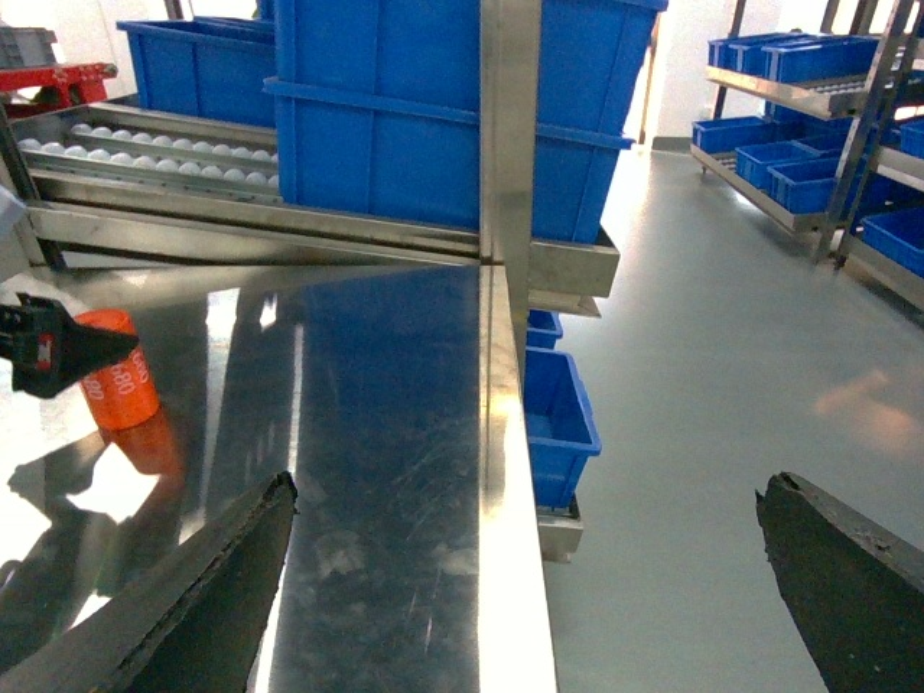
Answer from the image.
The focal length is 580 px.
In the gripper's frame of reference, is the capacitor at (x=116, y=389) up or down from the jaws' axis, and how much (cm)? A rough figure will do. down by 17
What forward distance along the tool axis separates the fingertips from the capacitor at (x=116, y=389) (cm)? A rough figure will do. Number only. 28
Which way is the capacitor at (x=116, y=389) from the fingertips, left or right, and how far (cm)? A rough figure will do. left by 29
